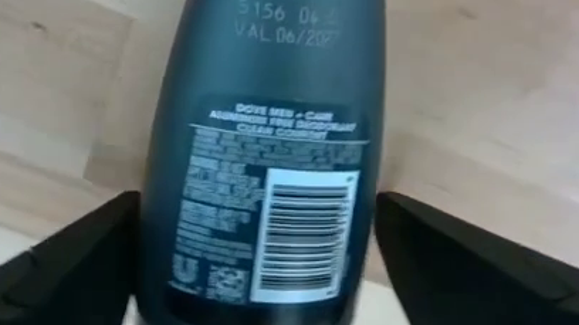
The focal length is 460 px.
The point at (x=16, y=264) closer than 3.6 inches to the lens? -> Yes.
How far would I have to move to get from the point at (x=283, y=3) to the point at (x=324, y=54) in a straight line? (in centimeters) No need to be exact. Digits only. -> 1
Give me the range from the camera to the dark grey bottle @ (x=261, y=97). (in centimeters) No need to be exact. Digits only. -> 8
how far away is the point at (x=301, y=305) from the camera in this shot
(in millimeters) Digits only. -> 88
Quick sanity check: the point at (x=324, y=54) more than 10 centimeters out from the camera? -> No.
